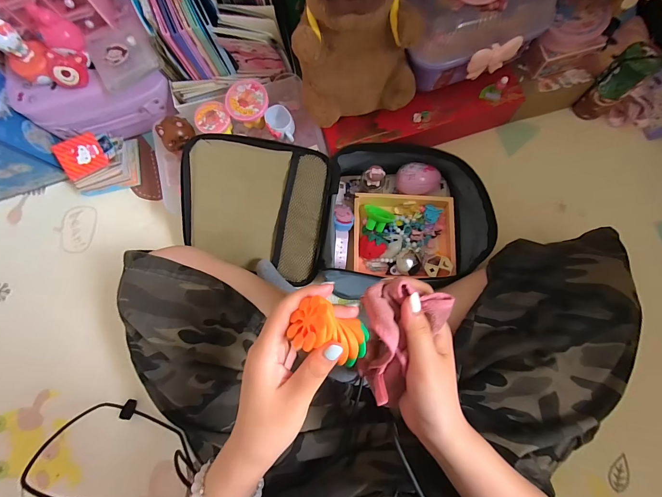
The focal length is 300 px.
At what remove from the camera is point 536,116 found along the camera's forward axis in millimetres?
562

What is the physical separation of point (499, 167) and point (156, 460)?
0.79 m

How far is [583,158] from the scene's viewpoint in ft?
1.77

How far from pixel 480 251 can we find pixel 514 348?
164mm

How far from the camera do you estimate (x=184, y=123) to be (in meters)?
0.49

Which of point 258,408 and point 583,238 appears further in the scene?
point 583,238

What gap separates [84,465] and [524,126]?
0.97 metres

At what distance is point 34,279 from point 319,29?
2.178 feet

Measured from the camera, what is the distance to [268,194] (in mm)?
487

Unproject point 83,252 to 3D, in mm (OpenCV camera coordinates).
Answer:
(-466, 7, 576)

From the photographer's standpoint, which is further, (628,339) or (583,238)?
(583,238)

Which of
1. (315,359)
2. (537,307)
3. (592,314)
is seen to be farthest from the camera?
(537,307)

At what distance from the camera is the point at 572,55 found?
0.48 metres

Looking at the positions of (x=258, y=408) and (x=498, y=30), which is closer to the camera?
(x=258, y=408)

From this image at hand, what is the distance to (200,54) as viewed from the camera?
470 millimetres

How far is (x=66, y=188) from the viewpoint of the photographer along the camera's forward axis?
0.58 metres

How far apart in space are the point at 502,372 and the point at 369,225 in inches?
11.03

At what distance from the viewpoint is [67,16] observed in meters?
0.47

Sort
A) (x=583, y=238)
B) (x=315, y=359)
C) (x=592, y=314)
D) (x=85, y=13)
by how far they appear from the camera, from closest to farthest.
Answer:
1. (x=315, y=359)
2. (x=592, y=314)
3. (x=583, y=238)
4. (x=85, y=13)

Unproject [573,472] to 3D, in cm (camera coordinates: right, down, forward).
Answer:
(37.5, 34.6, 46.5)

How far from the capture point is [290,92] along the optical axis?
50.5 cm

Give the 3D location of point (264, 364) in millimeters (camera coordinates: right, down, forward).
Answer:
(-48, 84, 220)

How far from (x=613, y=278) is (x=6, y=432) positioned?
3.199 ft
